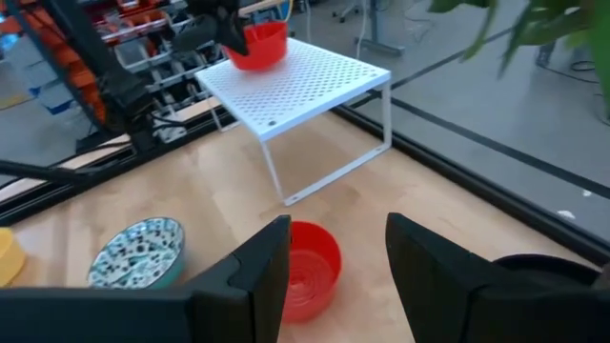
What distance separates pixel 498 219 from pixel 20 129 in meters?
4.30

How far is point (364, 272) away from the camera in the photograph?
36.5cm

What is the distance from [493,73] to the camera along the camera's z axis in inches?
90.95

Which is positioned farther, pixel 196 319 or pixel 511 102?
pixel 511 102

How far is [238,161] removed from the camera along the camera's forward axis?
1.945 feet

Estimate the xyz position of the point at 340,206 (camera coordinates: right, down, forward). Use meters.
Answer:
(0.050, 0.048, 0.454)

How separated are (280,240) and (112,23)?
241.9 centimetres

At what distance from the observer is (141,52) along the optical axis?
78.79 inches

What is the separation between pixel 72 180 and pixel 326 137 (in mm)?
507

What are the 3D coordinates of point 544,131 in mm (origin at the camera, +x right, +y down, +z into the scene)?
(1348, -242, 1729)

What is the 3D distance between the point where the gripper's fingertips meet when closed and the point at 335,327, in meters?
0.26

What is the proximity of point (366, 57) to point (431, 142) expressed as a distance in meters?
1.51

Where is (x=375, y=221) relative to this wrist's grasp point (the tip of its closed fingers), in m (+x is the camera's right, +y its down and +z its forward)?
(0.082, 0.047, 0.311)

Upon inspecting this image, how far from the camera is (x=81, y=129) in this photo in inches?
98.83

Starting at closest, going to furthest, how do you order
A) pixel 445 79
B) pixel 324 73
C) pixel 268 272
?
pixel 268 272
pixel 324 73
pixel 445 79

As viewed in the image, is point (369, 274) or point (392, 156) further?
point (392, 156)

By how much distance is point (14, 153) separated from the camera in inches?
108.36

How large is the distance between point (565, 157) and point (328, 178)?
1.65 meters

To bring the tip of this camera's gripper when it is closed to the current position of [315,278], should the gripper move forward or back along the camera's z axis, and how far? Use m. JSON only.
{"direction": "forward", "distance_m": 0.261}

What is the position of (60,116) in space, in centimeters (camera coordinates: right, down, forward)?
(-203.2, -47.0, 251.6)

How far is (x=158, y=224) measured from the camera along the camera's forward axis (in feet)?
1.42

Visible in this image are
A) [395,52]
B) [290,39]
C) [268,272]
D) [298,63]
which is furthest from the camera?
[395,52]

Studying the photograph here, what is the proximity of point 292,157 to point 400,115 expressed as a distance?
1742mm

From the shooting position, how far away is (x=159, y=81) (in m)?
2.04

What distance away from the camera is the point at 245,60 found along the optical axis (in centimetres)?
53.1

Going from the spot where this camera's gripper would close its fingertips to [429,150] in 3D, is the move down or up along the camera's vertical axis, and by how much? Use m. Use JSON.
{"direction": "up", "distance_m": 0.055}

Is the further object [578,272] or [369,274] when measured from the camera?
[369,274]
